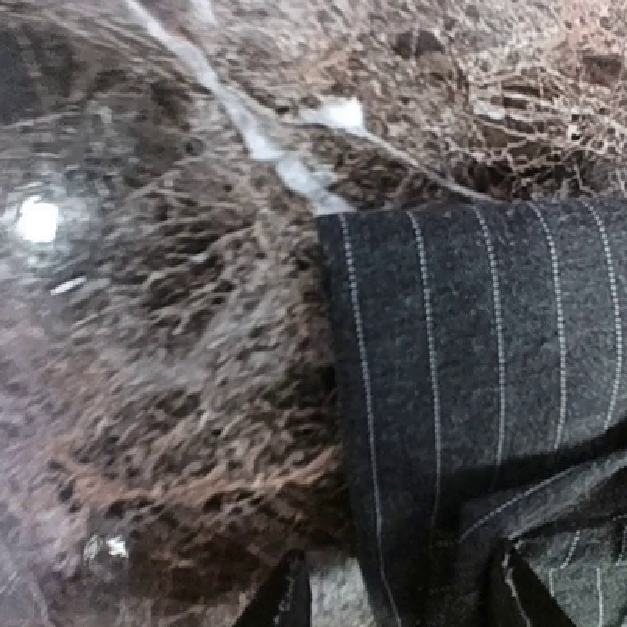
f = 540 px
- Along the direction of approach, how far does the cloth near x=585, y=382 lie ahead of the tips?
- about 0.019 meters
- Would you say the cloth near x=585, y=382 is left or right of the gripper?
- right
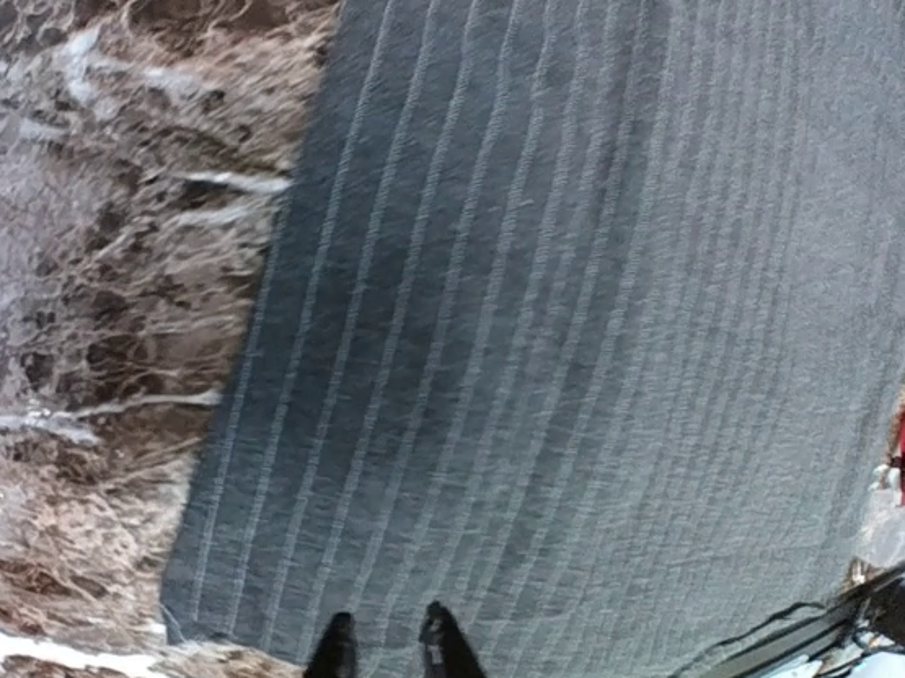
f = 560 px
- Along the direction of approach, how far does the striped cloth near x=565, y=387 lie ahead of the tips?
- about 0.083 meters
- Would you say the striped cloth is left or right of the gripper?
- right
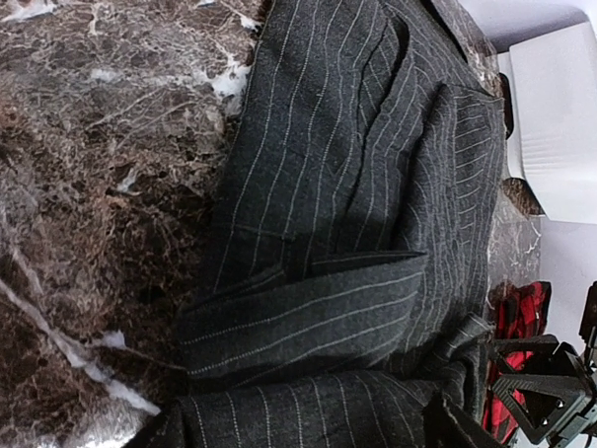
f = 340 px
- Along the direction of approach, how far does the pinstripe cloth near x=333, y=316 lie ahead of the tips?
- about 0.046 meters
